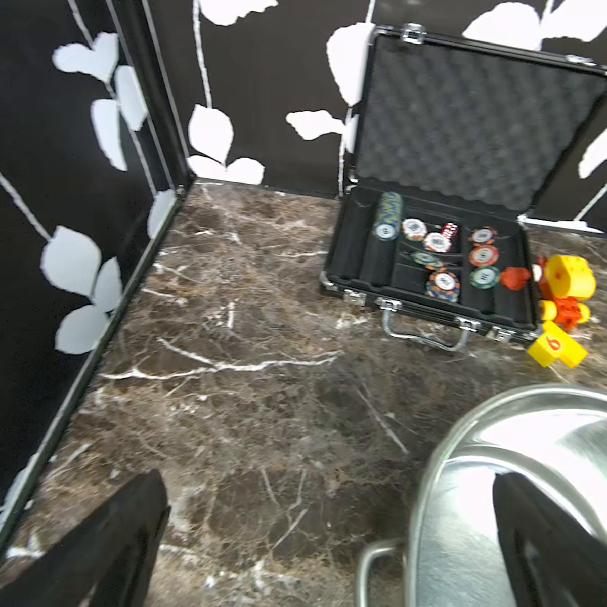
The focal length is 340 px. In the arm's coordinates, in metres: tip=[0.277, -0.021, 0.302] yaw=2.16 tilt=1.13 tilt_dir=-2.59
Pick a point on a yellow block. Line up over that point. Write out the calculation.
Yellow block: at (556, 346)
Where the gripper would land: (303, 549)
Gap right in the image: about 0.311 m
Gap up in the image: about 0.197 m
Image right, in the arm's axes = (cos(yaw), sin(yaw)) = (cos(2.16), sin(2.16)) = (-0.556, 0.831)
Image up, in the arm's axes = (-sin(yaw), cos(yaw)) = (-0.831, -0.556)
Move = gap right * image right + gap up * image up = 0.311 * (-0.556, 0.831) + 0.197 * (-0.831, -0.556) = (-0.337, 0.149) m
New position = tip + move = (0.277, -0.021) + (-0.337, 0.149) = (-0.060, 0.128) m
Length of the move = sqrt((-0.337)^2 + 0.149^2) = 0.368 m
Lined up before the move (within 0.02 m)? 0.368 >= 0.02, so no
